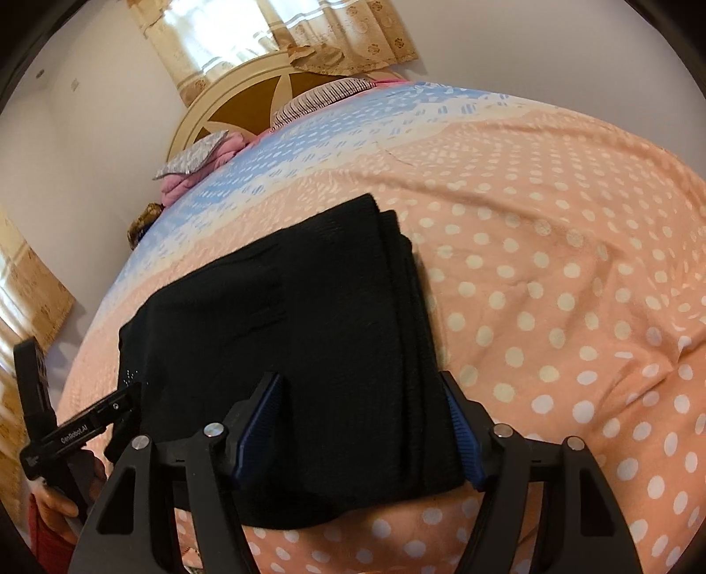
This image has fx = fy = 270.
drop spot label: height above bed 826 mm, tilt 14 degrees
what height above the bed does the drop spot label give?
the label gives a height of 826 mm above the bed.
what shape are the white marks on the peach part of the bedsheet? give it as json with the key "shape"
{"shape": "round"}
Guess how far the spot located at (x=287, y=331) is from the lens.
approximately 0.123m
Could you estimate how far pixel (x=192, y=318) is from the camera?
approximately 0.144m
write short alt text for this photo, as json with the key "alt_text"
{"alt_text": "gripper jaws reaching toward a piece of black fabric on a bed with a patterned sheet"}
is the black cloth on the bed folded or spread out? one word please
folded
